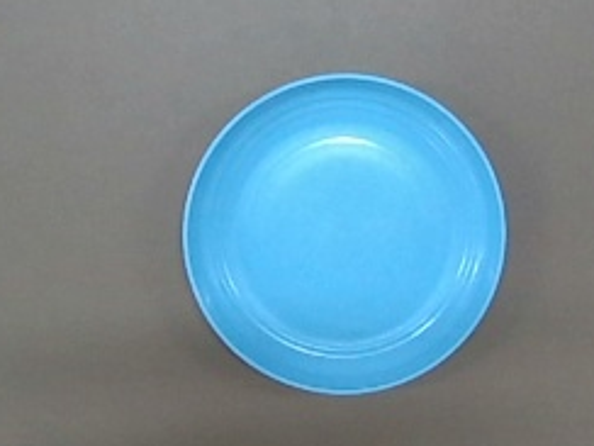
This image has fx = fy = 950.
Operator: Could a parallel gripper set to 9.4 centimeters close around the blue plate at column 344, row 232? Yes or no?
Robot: No
